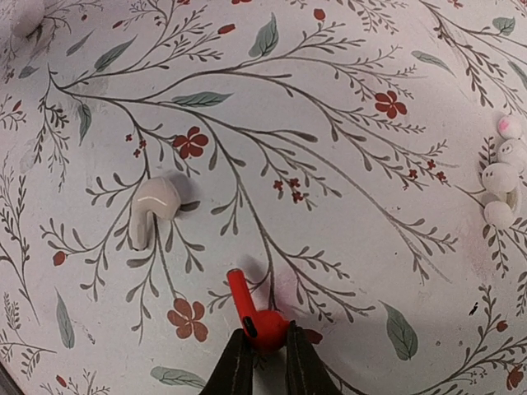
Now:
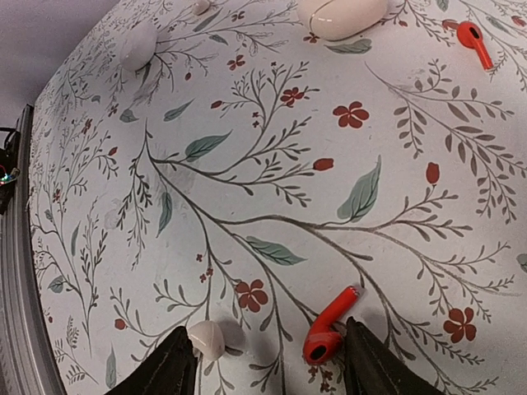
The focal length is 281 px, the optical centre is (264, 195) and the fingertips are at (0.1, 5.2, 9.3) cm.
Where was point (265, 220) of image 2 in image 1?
[186, 80]
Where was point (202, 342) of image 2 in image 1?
[155, 198]
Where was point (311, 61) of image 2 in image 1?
out of view
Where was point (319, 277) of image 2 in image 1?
[250, 102]
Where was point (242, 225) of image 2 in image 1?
[165, 92]
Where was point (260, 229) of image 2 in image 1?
[183, 88]
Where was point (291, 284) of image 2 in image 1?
[226, 117]
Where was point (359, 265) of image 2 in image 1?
[282, 82]
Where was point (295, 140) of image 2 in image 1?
[197, 21]
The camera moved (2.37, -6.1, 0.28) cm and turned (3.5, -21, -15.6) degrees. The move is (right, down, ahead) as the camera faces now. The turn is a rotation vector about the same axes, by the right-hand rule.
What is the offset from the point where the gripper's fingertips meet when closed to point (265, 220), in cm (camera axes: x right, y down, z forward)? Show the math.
Match in image 1: (186, 80)
Lens distortion: too large to triangulate
Depth by eye ≈ 12.8 cm
Right of the camera = (x - centre x) * depth / focal length = (265 - 264) * 12.8 / 281 = 0.0 cm
Down from the camera = (y - centre y) * depth / focal length = (220 - 195) * 12.8 / 281 = 1.1 cm
Offset = (right, down, depth) - fingertips = (0.0, 1.1, 12.8) - (0.1, 5.2, 9.3) = (-0.1, -4.1, 3.5) cm
Would the fingertips close on that exact spot? no
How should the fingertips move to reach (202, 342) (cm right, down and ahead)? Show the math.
Match in image 1: (155, 198)
Lens distortion: too large to triangulate
Depth by eye ≈ 10.6 cm
Right of the camera ≈ -2.6 cm
Down from the camera ≈ 6.2 cm
Offset = (right, down, depth) - fingertips = (-2.6, 6.2, 10.6) - (0.1, 5.2, 9.3) = (-2.7, 1.0, 1.3) cm
Would the fingertips close on that exact spot? maybe
